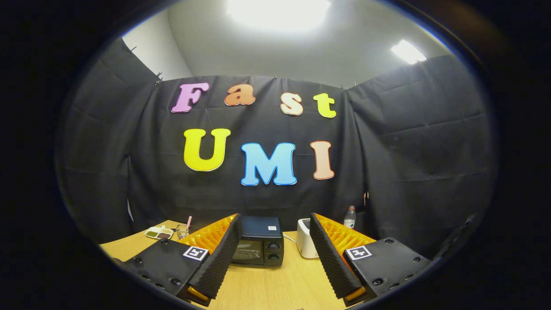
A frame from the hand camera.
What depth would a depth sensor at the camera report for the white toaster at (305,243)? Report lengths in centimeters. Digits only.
45.0
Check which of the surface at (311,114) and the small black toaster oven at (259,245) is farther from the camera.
surface at (311,114)
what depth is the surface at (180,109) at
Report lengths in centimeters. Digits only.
95.0
